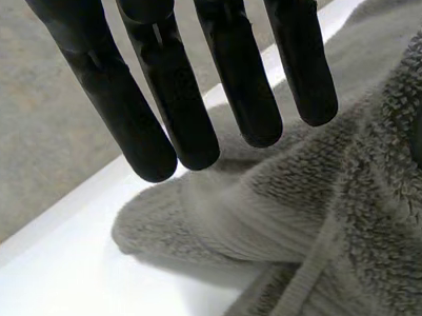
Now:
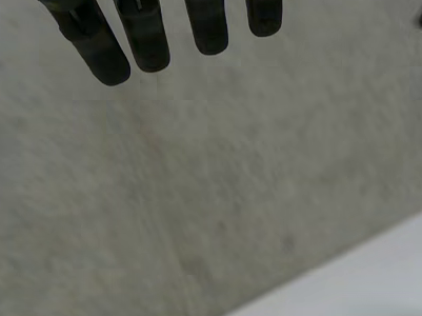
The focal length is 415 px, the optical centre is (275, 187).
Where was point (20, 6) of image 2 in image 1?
out of view
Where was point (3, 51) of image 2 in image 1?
out of view
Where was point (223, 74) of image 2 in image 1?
out of view
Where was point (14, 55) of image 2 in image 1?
out of view
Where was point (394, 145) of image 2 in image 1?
out of view
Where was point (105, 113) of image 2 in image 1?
out of view
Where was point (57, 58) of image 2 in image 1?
out of view
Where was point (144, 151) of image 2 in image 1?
out of view
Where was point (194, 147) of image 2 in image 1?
out of view
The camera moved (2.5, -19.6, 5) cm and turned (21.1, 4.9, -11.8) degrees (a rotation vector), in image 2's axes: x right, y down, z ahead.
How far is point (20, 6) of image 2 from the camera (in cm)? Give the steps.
Match in image 1: out of view, so can't triangulate
Depth ≈ 57.8 cm
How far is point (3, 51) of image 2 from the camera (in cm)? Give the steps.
Match in image 1: out of view, so can't triangulate
Depth ≈ 57.0 cm
